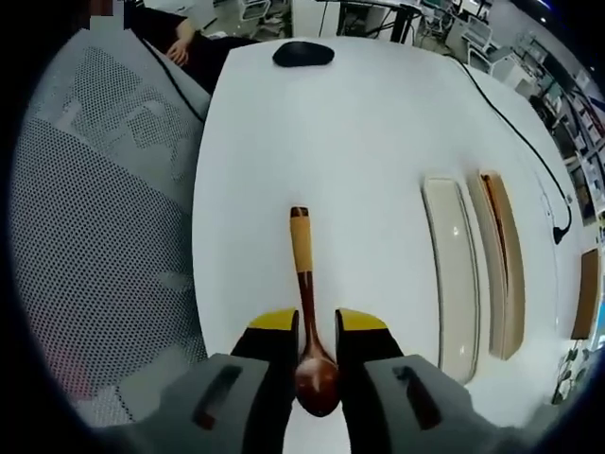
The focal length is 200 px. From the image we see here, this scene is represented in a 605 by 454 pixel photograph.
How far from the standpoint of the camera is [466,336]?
13.5 cm

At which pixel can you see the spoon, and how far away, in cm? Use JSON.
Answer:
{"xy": [305, 303], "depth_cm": 14.8}

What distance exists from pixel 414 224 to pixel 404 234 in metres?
0.016

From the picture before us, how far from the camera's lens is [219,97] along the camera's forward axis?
0.759 ft

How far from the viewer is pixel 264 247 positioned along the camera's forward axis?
16.6 cm

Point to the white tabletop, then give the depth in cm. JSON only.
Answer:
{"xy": [359, 142], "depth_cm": 20.1}

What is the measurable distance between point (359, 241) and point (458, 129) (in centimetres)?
24.2

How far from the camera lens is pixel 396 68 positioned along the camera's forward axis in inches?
10.34

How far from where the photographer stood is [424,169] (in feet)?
0.629

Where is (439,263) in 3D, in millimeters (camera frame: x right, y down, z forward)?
(120, 40, 160)

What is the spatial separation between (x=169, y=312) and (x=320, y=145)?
0.232m

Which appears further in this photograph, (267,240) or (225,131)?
(225,131)

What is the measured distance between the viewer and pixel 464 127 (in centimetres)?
22.2

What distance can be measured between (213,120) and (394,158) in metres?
0.228

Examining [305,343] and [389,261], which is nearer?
[305,343]

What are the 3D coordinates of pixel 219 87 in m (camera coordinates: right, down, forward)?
(-0.147, -0.213, 0.241)

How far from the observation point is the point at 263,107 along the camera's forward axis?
0.219 m

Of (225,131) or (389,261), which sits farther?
(225,131)

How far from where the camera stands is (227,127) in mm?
210
